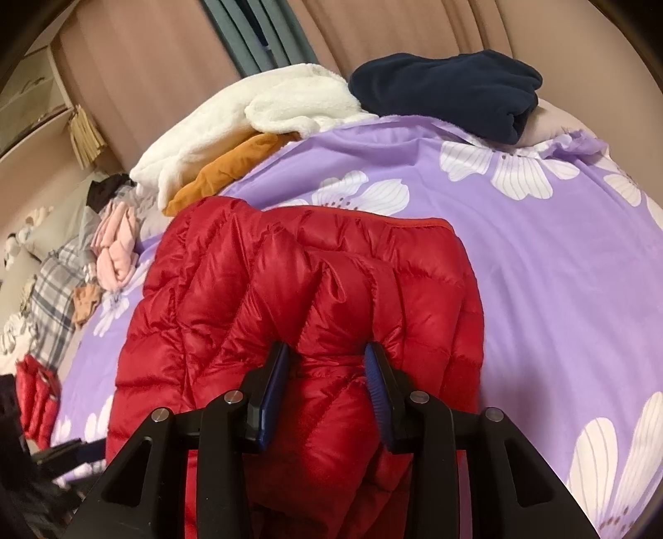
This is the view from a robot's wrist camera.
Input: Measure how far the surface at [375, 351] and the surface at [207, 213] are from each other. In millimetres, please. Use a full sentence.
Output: The segment joining the surface at [375, 351] and the surface at [207, 213] has a length of 124 mm.
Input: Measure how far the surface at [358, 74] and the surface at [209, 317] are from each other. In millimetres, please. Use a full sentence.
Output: The segment joining the surface at [358, 74] and the surface at [209, 317] has a length of 476 mm.
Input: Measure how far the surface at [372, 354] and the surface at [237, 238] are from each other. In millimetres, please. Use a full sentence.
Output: The segment joining the surface at [372, 354] and the surface at [237, 238] has a length of 85 mm.
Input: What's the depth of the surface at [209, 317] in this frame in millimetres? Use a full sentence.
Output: The surface at [209, 317] lies at roughly 113 mm from the camera.
